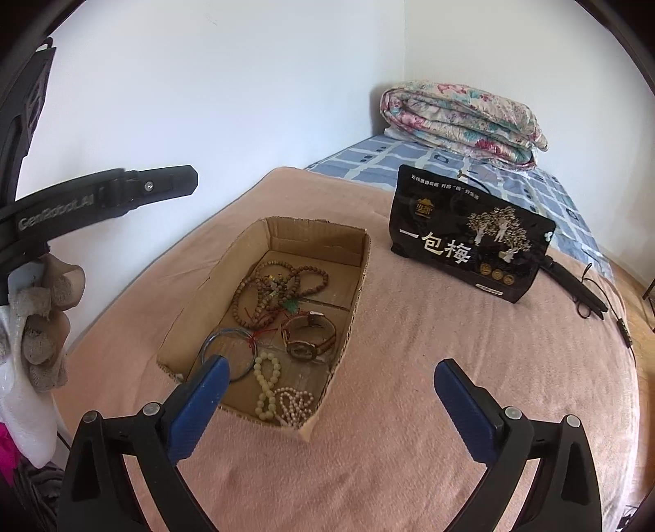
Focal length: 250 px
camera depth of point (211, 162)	443 mm
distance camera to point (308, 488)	175 mm
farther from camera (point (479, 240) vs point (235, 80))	point (235, 80)
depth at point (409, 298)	329 mm
